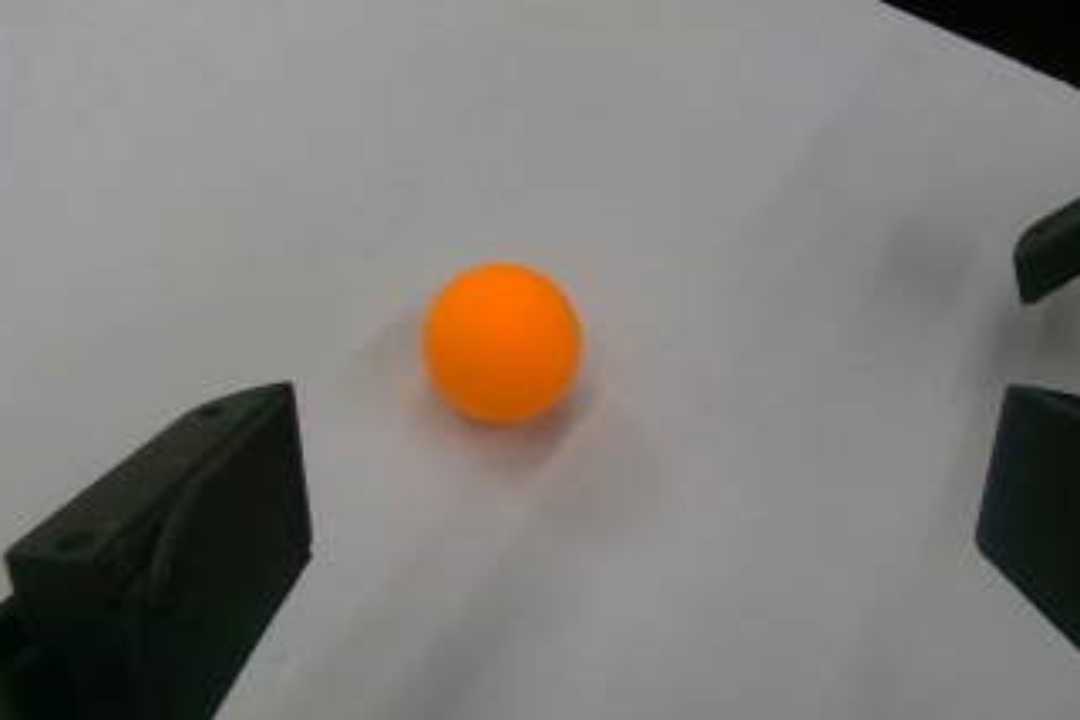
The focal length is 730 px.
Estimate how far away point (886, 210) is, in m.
0.28
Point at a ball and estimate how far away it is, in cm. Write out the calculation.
Pixel: (502, 341)
Endpoints: (502, 264), (502, 425)
Size in pixels = 425 − 264 = 161 px
Actual size ≈ 4.0 cm
Depth = focal length × actual size / size in pixels = 730 × 4.0 / 161 = 18.1 cm
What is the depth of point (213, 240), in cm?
21.6
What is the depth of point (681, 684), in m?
0.17
